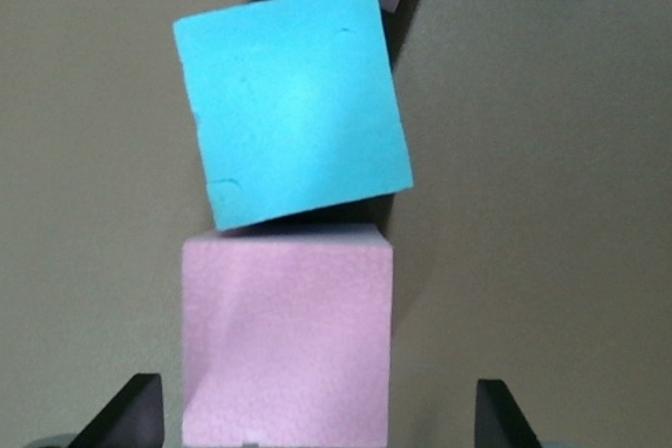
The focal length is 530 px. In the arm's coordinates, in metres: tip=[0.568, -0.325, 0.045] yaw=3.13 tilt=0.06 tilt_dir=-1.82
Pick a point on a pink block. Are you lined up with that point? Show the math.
Pink block: at (287, 344)
Where the gripper would land: (319, 406)
Offset right in the image ≈ -0.008 m
Offset up in the image ≈ 0.023 m
Image right, in the arm's axes = (cos(yaw), sin(yaw)) = (cos(3.13), sin(3.13)) = (-1.000, 0.012)
Image up, in the arm's axes = (-sin(yaw), cos(yaw)) = (-0.012, -1.000)
Move = offset right × image right + offset up × image up = -0.008 × (-1.000, 0.012) + 0.023 × (-0.012, -1.000) = (0.008, -0.023) m
New position = tip + move = (0.568, -0.325) + (0.008, -0.023) = (0.576, -0.348) m
Distance to move = √(0.008² + (-0.023)²) = 0.024 m
Lined up (within 0.02 m)? 0.024 ≥ 0.02, so no
